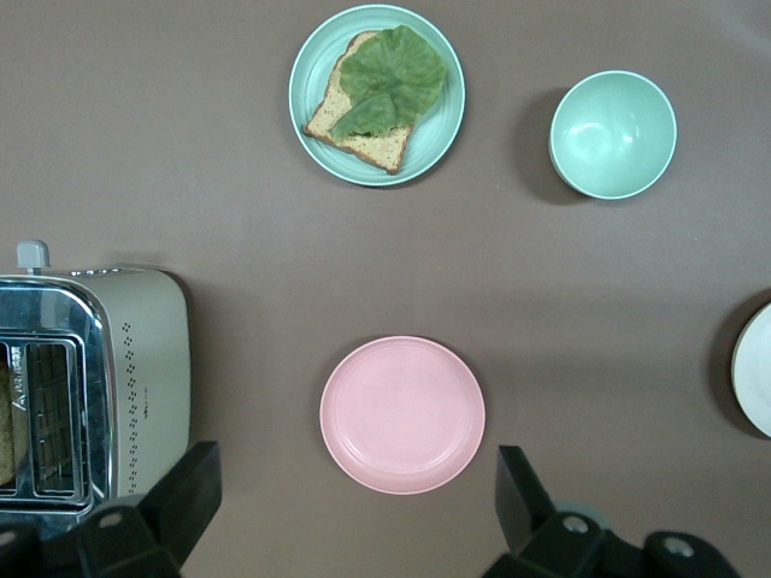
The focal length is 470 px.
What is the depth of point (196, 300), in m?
0.572
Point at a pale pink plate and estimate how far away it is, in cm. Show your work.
Location: (402, 403)
Opposite edges: (321, 415), (484, 415)
Apparent size = 484 - 321 = 163 px
Physical size ≈ 19.8 cm
Depth = focal length × physical size / apparent size = 470 × 19.8 / 163 = 57.1 cm
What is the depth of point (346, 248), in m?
0.565
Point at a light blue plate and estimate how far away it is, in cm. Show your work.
Location: (435, 133)
Opposite edges: (289, 95), (464, 95)
Apparent size = 464 - 289 = 175 px
Physical size ≈ 19.9 cm
Depth = focal length × physical size / apparent size = 470 × 19.9 / 175 = 53.4 cm
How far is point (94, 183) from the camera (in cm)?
55.9
